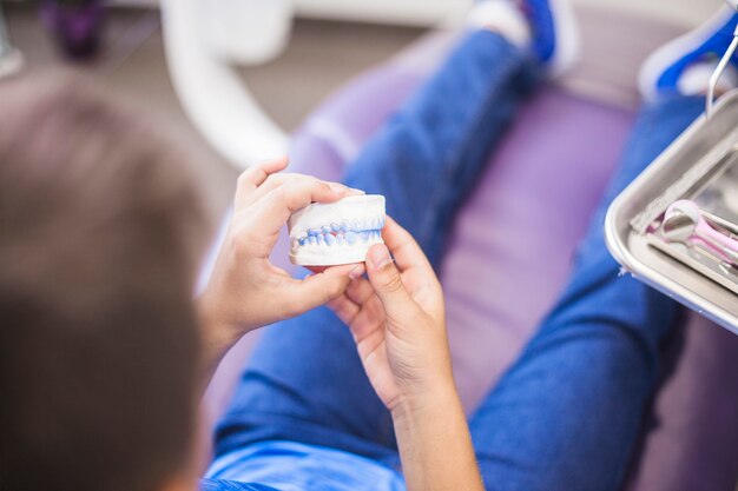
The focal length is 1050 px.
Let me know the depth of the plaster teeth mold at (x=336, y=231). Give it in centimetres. 63.6
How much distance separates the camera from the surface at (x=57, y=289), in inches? 18.8
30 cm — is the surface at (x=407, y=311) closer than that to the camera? no
